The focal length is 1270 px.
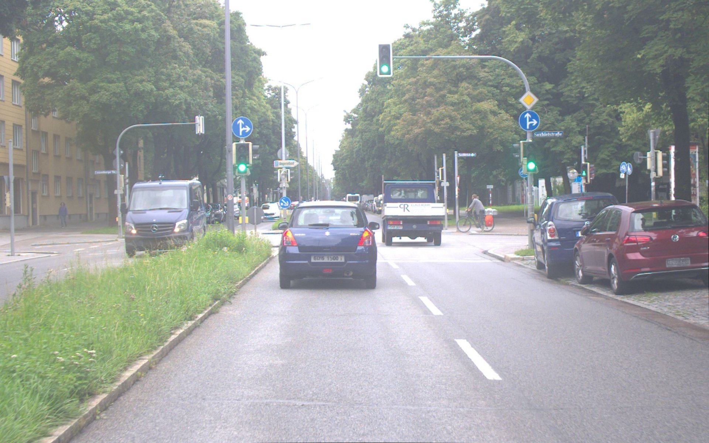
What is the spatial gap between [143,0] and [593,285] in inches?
2029

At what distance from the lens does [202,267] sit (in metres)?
19.5

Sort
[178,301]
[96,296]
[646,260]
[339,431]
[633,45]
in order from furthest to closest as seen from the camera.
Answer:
[633,45]
[646,260]
[178,301]
[96,296]
[339,431]

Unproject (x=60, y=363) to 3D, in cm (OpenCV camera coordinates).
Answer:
(-197, 98, 855)

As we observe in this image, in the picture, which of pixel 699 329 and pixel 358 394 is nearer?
pixel 358 394

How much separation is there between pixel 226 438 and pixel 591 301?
11.9m

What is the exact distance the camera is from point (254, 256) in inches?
996

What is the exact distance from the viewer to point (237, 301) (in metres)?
18.3

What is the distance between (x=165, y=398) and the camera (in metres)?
9.67

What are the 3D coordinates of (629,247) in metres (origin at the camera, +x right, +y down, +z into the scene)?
(4.40, 0.48, 20.10)

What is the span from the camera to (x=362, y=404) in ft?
30.8

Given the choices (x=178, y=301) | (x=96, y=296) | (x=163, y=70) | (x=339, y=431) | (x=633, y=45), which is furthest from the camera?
(x=163, y=70)

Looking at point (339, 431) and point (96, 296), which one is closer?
point (339, 431)

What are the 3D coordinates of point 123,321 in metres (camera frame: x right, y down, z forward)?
(-2.02, 0.92, 11.20)

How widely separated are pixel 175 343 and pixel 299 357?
3.97 feet

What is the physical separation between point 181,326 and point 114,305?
944 mm

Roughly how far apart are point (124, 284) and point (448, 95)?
5596cm

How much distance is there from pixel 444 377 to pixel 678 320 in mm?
6456

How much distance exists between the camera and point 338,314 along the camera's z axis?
16.7 meters

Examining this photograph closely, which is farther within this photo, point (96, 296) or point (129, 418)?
point (96, 296)

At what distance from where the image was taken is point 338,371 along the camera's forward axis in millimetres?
11368

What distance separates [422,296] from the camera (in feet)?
65.3

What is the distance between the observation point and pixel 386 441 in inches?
318
